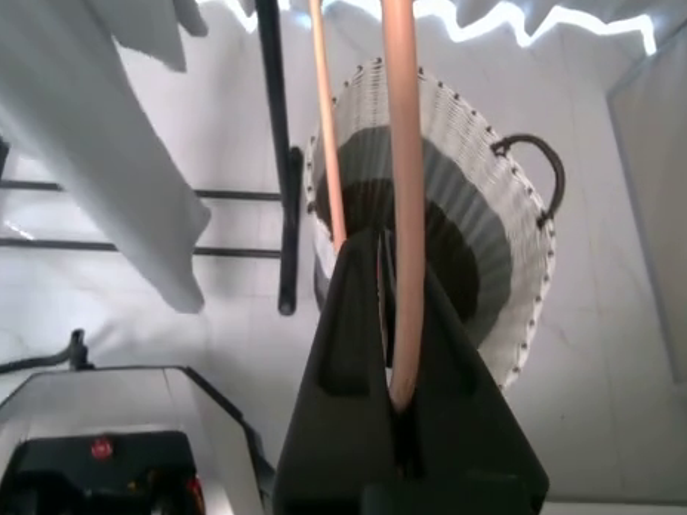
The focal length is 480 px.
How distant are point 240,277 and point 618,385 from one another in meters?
0.891

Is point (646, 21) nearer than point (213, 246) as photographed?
No

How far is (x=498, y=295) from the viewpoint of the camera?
83.9 cm

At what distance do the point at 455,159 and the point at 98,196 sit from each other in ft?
1.943

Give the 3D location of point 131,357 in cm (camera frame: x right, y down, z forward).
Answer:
(-46.3, 21.8, 103.2)

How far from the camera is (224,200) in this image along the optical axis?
114.6 cm

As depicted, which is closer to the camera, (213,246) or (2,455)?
(2,455)

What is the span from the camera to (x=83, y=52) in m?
0.453

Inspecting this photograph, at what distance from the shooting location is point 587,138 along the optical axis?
126.5 cm

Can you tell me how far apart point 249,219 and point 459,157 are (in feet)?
1.721

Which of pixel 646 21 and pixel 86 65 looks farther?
pixel 646 21

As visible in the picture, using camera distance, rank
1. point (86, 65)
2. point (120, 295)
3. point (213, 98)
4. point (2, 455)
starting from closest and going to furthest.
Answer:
point (86, 65), point (2, 455), point (120, 295), point (213, 98)

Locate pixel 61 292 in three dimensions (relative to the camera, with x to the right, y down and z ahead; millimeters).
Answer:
(-635, 78, 1062)

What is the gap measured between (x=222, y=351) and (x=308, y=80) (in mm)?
725

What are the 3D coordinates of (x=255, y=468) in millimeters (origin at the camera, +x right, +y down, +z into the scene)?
(-144, 345, 775)

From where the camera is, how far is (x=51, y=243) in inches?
42.79

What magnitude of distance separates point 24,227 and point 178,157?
388mm

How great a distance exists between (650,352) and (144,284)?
117.3 centimetres

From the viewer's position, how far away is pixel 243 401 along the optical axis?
1.021 m

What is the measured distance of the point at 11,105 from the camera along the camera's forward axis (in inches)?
14.25

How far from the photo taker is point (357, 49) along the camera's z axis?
1.292 m

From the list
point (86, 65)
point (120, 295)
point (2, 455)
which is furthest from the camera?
point (120, 295)

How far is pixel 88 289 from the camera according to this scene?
1069 millimetres
